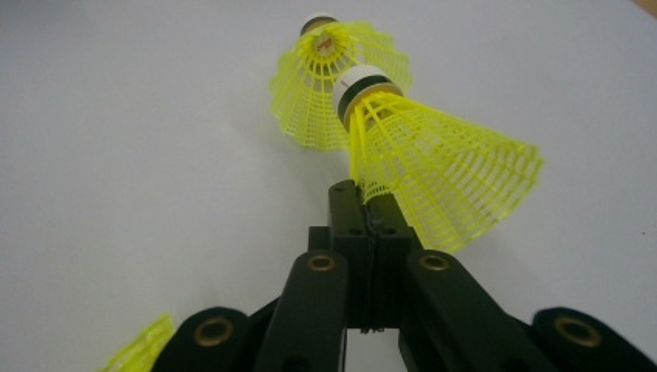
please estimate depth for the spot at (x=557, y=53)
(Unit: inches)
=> I'd estimate 8.8 inches.
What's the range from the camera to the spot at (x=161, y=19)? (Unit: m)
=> About 0.204 meters.
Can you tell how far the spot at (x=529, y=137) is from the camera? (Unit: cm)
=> The camera is 18.8 centimeters from the spot at (x=529, y=137).
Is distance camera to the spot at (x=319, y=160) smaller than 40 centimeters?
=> Yep.
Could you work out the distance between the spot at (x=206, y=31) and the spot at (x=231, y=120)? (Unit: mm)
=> About 69 millimeters, straight-line.
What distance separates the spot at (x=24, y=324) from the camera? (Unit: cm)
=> The spot at (x=24, y=324) sits about 12.4 centimeters away.
